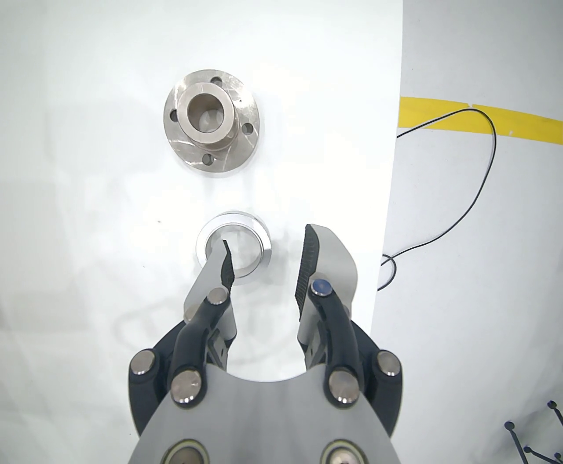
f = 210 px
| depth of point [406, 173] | 28 inches |
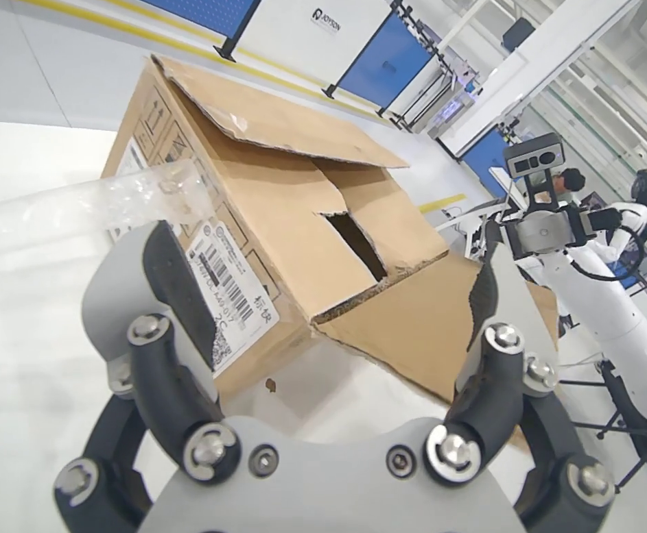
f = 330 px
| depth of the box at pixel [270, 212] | 9 inches |
